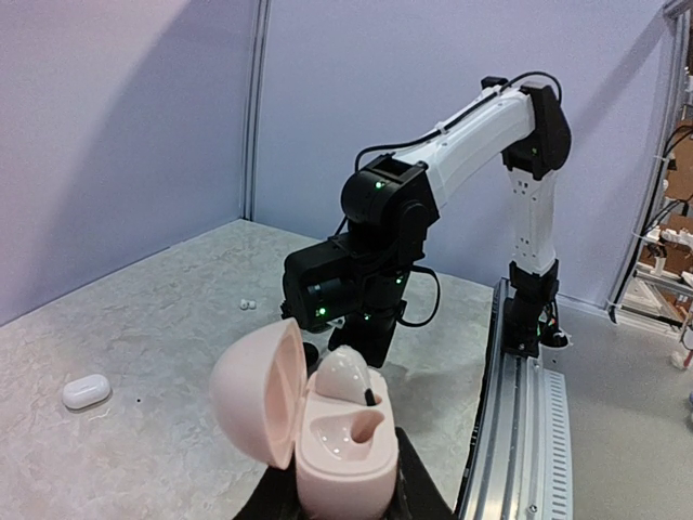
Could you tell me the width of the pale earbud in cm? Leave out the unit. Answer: 1.2
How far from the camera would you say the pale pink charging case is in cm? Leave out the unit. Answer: 6.7
